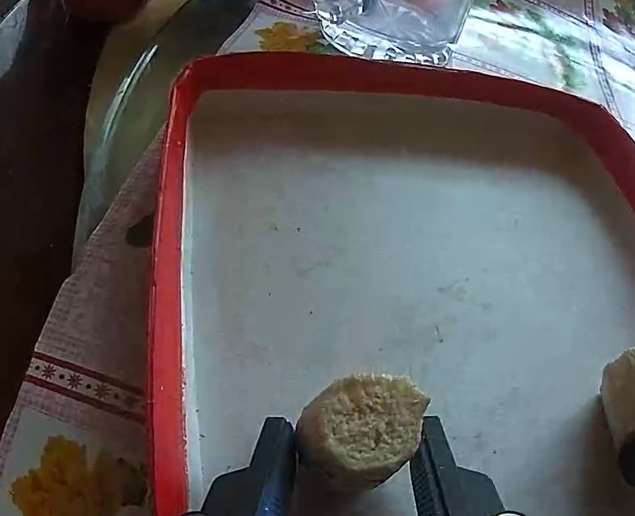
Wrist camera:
What depth would a depth sensor at the camera report for pixel (41, 56)? (in inches) Format: JSON Answer: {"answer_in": 10.9}
Depth estimate for pixel (77, 281), please. (in inches) Format: JSON Answer: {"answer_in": 5.9}
Check which of pixel (522, 343) and pixel (168, 369) is farther from the camera. Format: JSON Answer: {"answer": "pixel (522, 343)"}
Along the viewing direction, how far away is pixel (491, 166)? (in inches) Format: JSON Answer: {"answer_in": 8.2}
